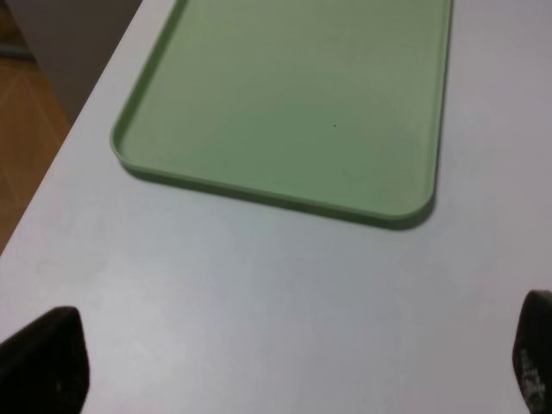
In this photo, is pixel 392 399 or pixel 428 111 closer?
pixel 392 399

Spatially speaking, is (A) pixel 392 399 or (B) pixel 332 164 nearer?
(A) pixel 392 399

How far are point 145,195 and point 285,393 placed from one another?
0.186m

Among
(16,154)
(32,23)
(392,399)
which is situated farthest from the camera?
(16,154)

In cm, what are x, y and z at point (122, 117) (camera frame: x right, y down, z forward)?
(-13.1, -7.4, 44.9)

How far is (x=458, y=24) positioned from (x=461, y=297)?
290 mm

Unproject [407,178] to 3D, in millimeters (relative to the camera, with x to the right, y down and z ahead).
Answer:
(106, -21, 421)

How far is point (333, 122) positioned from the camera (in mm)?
452

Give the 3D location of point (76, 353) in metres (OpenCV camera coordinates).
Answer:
(-0.040, 0.030, 0.105)

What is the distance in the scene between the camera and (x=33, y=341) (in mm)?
92

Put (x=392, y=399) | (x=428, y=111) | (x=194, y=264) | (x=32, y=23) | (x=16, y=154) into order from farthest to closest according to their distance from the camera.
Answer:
(x=16, y=154) > (x=32, y=23) > (x=428, y=111) > (x=194, y=264) > (x=392, y=399)

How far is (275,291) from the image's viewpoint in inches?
14.70

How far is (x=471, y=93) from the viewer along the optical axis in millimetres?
473

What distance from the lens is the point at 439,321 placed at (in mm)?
362

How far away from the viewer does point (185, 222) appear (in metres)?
0.404

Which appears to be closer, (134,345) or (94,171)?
(134,345)

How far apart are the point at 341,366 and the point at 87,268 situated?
0.631ft

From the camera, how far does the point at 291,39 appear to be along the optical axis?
0.508 meters

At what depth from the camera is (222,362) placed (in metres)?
0.347

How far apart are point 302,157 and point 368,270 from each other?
0.364 ft

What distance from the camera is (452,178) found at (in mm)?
424

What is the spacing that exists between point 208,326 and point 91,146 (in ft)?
0.623

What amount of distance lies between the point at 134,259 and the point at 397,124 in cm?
24.3
